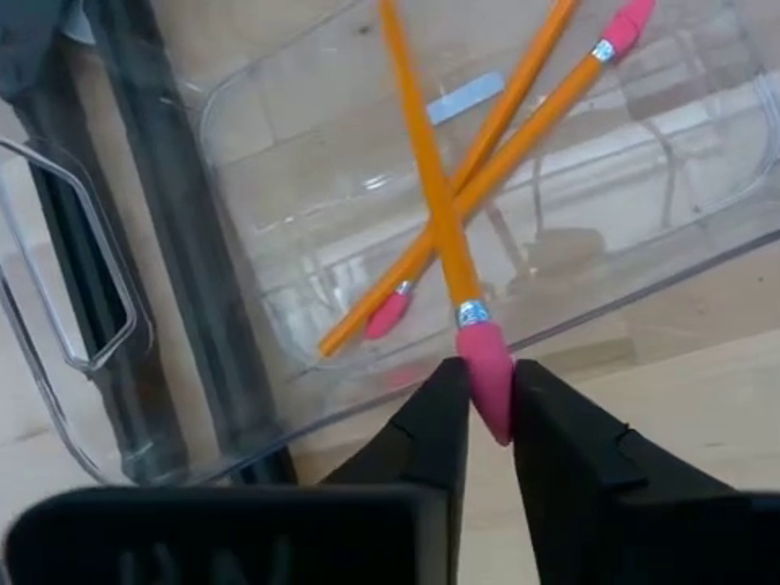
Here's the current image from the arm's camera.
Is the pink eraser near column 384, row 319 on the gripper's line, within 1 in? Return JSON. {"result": false}
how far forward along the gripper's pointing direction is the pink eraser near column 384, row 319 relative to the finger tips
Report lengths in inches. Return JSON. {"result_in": 4.9}
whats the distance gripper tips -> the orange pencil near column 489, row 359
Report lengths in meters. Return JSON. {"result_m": 0.011}
